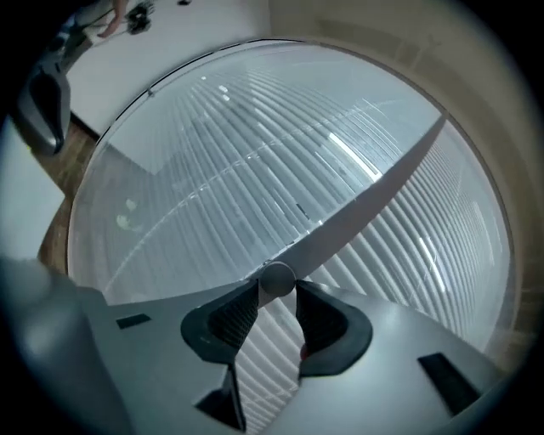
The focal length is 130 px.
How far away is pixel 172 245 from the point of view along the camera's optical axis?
16.0 centimetres

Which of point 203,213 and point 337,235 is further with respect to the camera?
point 203,213

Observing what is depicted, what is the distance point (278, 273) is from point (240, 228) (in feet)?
0.249

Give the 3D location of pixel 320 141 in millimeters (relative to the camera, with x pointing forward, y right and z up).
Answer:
(185, 78, 121)

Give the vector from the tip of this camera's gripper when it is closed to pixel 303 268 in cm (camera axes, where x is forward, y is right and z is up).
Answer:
(1.4, 3.7, 0.0)

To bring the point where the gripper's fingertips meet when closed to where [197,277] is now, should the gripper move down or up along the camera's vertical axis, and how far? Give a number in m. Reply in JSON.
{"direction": "down", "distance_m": 0.027}

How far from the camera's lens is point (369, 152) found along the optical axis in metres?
0.170

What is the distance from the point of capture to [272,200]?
16.3 cm

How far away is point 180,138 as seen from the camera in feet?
0.747

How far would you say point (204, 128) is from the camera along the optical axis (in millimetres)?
226

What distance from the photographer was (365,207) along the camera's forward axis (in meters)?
0.134

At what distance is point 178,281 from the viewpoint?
144 millimetres

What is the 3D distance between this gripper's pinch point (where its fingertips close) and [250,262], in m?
0.041

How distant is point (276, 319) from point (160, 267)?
0.183 meters

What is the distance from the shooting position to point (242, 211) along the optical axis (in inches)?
6.44

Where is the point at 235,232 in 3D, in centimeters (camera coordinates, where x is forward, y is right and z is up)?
(15.6, -4.7, -2.1)

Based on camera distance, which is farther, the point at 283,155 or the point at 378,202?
the point at 283,155

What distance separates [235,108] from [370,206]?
32.6cm

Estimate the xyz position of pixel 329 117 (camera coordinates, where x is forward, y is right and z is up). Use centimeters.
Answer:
(20.1, 10.9, 19.0)

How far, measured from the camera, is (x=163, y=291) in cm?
14.0

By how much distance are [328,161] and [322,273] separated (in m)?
0.152

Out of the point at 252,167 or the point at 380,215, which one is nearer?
the point at 380,215

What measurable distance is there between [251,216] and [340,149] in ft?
0.562

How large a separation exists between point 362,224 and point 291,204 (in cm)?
8.7

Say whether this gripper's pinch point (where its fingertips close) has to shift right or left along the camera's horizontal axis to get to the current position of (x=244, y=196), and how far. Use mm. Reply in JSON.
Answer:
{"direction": "left", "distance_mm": 32}
